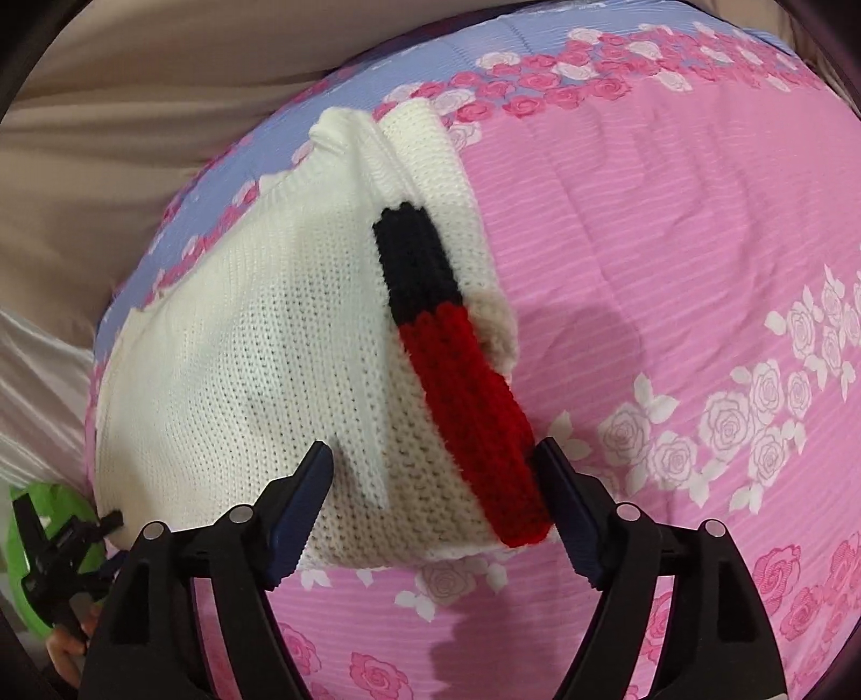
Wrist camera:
### For my lab report, what is the width of the black-and-red strip?
2.4 cm

### Range to the black-and-red strip?
11.0 cm

